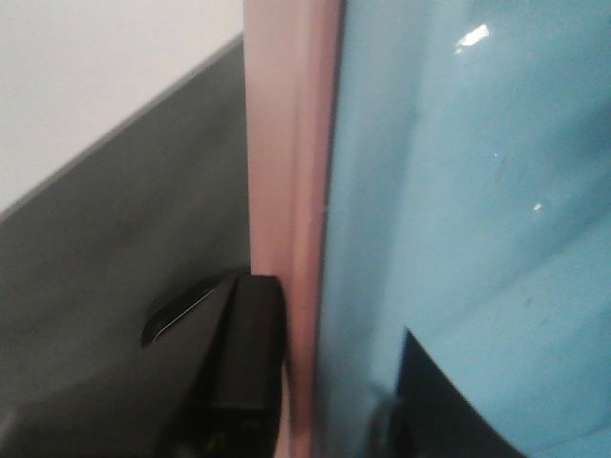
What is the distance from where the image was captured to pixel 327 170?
0.08m

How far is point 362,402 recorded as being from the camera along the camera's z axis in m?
0.08

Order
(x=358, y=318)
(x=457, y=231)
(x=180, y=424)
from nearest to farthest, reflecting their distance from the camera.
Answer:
(x=180, y=424) → (x=358, y=318) → (x=457, y=231)

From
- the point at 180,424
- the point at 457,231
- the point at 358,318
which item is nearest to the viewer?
the point at 180,424

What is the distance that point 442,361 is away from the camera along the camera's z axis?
0.662 feet

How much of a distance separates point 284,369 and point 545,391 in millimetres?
196

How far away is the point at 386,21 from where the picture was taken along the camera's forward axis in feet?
0.23

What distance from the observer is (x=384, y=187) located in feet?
0.26

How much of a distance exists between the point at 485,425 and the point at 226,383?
0.04 metres

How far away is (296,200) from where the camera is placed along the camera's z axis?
88mm

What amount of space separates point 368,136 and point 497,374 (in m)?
0.19

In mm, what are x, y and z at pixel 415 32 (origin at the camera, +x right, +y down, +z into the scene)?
(17, -25, 67)

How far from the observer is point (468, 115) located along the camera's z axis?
16.3 centimetres

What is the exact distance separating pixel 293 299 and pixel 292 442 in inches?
1.31

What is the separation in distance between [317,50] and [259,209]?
48mm

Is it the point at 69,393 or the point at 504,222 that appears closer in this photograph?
the point at 69,393

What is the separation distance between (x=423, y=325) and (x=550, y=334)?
7.7cm

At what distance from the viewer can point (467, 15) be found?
0.499ft

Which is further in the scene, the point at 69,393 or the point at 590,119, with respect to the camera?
the point at 590,119

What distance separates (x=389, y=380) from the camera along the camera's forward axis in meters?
0.08

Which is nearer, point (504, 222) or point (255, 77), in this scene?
point (255, 77)

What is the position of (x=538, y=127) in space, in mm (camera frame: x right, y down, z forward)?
(88, -29, 171)

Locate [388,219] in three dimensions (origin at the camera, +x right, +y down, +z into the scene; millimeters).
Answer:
(16, 2, 80)
